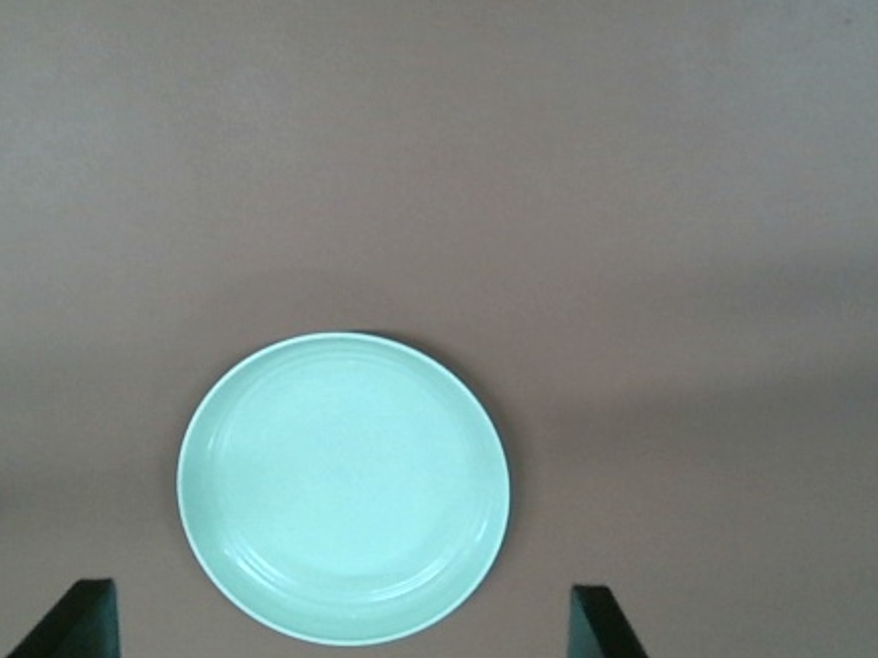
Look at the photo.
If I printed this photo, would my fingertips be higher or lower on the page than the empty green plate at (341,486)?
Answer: lower
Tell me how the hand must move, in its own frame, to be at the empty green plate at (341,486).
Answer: left: 2.4 centimeters, down: 8.0 centimeters, forward: 31.1 centimeters
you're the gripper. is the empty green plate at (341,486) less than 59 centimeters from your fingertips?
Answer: yes
